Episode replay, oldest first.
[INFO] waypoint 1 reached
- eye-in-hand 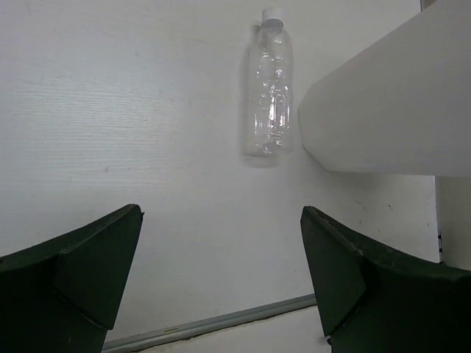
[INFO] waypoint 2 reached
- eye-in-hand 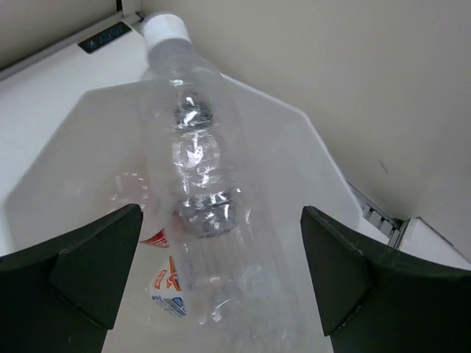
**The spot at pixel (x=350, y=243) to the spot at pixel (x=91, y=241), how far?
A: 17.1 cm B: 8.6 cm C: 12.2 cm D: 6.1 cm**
B

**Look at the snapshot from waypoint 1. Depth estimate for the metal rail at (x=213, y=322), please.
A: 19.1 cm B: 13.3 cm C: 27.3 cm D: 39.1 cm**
D

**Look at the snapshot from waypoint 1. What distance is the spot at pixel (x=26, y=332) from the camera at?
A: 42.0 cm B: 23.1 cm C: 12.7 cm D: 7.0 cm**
D

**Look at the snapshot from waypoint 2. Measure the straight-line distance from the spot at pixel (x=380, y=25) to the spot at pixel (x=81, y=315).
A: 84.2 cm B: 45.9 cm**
B

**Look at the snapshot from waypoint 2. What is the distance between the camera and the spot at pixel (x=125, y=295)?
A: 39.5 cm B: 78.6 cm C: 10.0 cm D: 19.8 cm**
A

